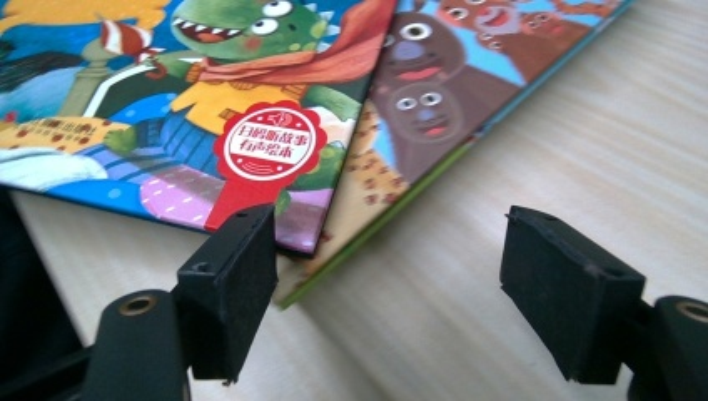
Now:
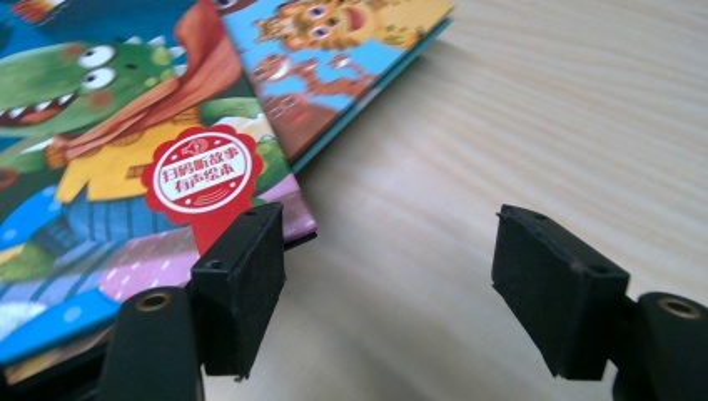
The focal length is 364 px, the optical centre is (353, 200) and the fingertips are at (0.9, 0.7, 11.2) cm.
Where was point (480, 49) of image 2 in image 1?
[687, 1]
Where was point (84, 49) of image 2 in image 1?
out of view
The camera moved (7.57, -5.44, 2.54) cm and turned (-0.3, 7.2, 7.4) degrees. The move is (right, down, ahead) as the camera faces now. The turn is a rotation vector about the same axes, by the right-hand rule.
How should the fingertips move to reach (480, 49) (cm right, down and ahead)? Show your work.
In image 1: (687, 1)
Lens distortion: small
With the camera's turn undone = (687, 1) rotated by (0.3, -7.2, -7.4) degrees = (587, -18)
Shift in x = 587 - 480 = 107 px
Pixels from centre = 587 - 353 = 234 px
Depth = (focal length · move right - pixels from centre · move ahead) / shift = (364 · 7.57 - 234 · 2.54) / 107 = (2755.48 - 594.36) / 107 = 2161.12 / 107 = 20.2 cm
Right of the camera = (x - centre x) · depth / focal length = (480 - 353) · 20.2 / 364 = 7.0 cm
Down from the camera = (y - centre y) · depth / focal length = (49 - 200) · 20.2 / 364 = -8.4 cm
Offset = (right, down, depth) - fingertips = (7.0, -8.4, 20.2) - (0.9, 0.7, 11.2) = (6.1, -9.1, 9.0) cm
If I closed now, would that point be between the fingertips? no
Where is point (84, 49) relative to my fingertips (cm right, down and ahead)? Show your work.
In image 1: out of view, so can't triangulate
Depth ≈ 15.6 cm
Right of the camera ≈ -11.7 cm
Down from the camera ≈ -6.5 cm
Offset = (right, down, depth) - fingertips = (-11.7, -6.5, 15.6) - (0.9, 0.7, 11.2) = (-12.6, -7.2, 4.4) cm
If I closed now, would that point be between the fingertips? no
